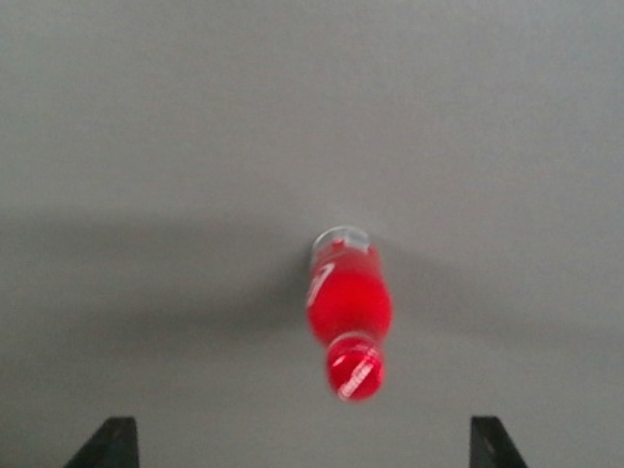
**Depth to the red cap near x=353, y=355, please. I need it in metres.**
0.253

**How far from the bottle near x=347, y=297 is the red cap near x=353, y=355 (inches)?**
2.0

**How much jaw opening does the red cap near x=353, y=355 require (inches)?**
1.0

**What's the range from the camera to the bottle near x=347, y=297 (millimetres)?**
300

